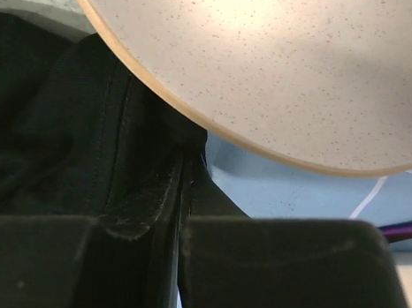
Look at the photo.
* **the speckled plate at (280, 19) ahead of fingertips along the gripper's pointing direction (centimeters):** 0.9
